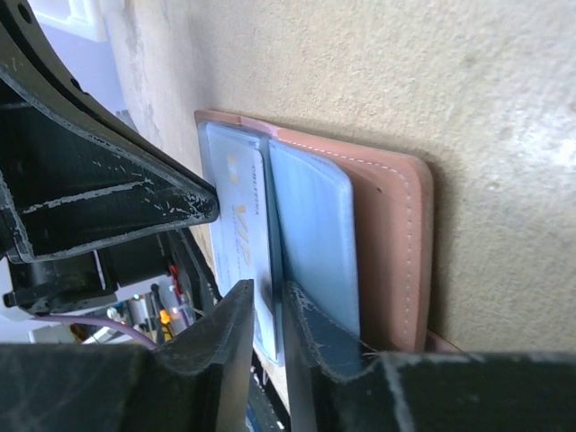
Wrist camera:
| proximity winner the spot at pixel (343,308) vs the spot at pixel (423,193) | spot at pixel (423,193) |
| depth of the spot at pixel (264,37) (centimetres) | 12.3 |
| depth to the spot at pixel (342,143) (centimetres) | 9.3 |
| the spot at pixel (262,244) / the spot at pixel (423,193) distance (centimetres) | 7.7 |
| estimated depth of the spot at pixel (418,161) (centimetres) | 7.6 |
| the spot at pixel (184,193) camera distance (centimetres) | 17.2 |
